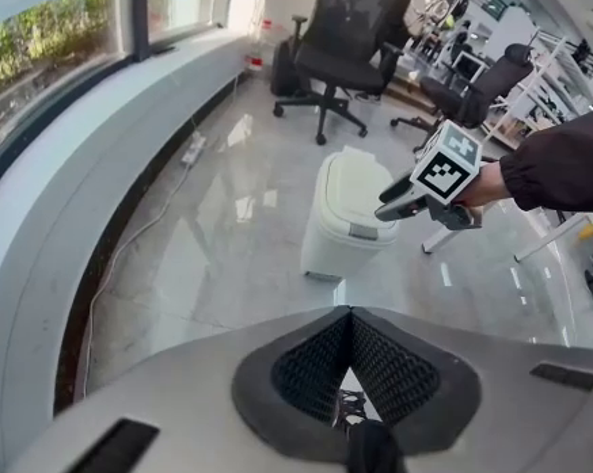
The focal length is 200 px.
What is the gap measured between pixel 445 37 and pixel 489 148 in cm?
354.2

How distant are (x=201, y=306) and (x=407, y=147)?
163.9 cm

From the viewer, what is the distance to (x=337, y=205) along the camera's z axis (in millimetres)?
431

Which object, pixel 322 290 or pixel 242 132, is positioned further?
pixel 242 132

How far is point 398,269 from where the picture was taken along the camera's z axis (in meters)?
0.824

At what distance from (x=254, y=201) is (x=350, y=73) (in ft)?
2.712

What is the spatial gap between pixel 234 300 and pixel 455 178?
702 mm

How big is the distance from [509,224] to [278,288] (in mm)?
1840

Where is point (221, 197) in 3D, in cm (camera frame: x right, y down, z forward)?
(-32.2, -16.1, 87.4)

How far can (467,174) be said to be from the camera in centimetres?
17.8

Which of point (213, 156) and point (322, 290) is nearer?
point (322, 290)

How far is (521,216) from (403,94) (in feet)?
6.177

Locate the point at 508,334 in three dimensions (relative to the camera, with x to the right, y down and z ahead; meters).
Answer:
(1.058, 0.580, 0.685)

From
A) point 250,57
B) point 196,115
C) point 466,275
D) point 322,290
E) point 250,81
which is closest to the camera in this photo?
point 322,290

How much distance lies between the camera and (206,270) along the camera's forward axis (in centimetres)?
72.7

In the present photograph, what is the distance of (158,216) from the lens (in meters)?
0.784

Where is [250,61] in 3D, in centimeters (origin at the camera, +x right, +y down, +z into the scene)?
(-40.6, -124.0, 120.0)

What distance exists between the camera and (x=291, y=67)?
119.6 centimetres

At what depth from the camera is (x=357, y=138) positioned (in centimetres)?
125.7

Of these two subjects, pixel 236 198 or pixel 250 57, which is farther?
pixel 250 57

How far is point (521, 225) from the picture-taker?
1.145 meters

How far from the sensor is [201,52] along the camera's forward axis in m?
0.811

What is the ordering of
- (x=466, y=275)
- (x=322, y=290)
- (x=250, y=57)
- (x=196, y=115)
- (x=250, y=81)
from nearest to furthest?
1. (x=322, y=290)
2. (x=466, y=275)
3. (x=196, y=115)
4. (x=250, y=57)
5. (x=250, y=81)
